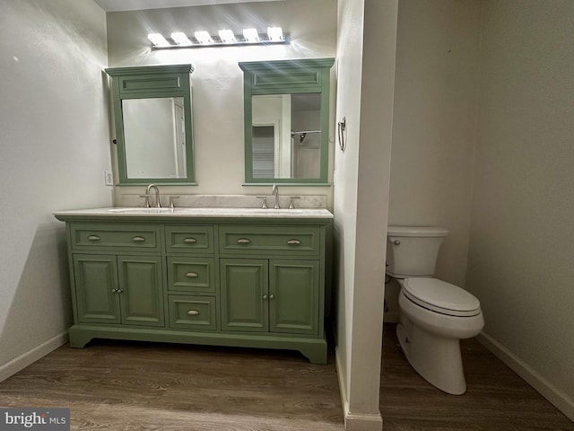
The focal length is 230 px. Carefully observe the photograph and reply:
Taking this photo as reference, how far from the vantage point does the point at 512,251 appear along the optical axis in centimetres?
136

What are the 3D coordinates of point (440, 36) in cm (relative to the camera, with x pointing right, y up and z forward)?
(103, 120, 157)

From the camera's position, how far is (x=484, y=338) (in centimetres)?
153

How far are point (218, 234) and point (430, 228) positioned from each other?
1.42m

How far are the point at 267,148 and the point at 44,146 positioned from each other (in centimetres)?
136

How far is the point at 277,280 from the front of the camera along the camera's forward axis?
1.37m

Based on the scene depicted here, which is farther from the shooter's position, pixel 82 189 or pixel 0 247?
pixel 82 189

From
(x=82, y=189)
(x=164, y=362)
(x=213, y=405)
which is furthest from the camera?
(x=82, y=189)

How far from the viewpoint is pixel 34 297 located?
1377 mm

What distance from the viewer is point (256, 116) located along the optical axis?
1.76m

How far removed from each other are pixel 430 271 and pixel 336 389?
94 centimetres

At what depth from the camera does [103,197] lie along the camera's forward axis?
6.00ft

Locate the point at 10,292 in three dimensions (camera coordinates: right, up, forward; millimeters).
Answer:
(-1486, -412, 1262)

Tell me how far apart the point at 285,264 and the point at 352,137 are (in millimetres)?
759

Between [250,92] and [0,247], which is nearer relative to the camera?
[0,247]

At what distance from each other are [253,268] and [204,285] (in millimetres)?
319

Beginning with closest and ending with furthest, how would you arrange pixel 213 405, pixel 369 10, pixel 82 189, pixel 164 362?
pixel 369 10 → pixel 213 405 → pixel 164 362 → pixel 82 189

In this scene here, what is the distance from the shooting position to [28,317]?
135 cm

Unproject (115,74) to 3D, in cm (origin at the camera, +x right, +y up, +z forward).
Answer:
(-132, 108, 180)

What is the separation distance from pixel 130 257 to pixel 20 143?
83cm

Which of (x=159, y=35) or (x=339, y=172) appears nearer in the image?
(x=339, y=172)

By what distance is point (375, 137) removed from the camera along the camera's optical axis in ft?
2.79

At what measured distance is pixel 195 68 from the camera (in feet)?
5.88
